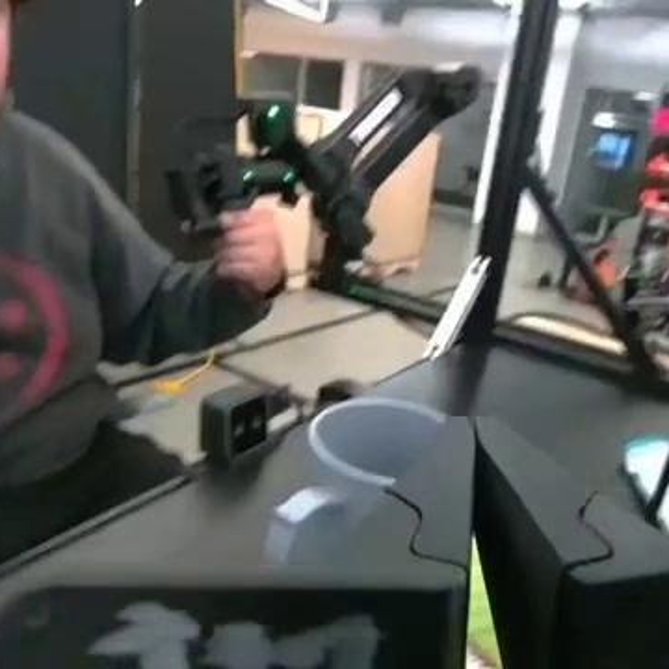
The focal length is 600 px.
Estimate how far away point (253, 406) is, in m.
0.44
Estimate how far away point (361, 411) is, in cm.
35.1
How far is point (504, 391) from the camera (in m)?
0.65
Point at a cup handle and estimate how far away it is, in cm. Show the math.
Pixel: (292, 537)
Edges: (268, 534), (342, 509)
Size in pixels = sqrt((342 - 268)^2 + (534 - 509)^2) = 78 px
True size: about 3.7 cm
Distance from the camera = focal length * true size / size in pixels = 600 * 3.7 / 78 = 28.5 cm
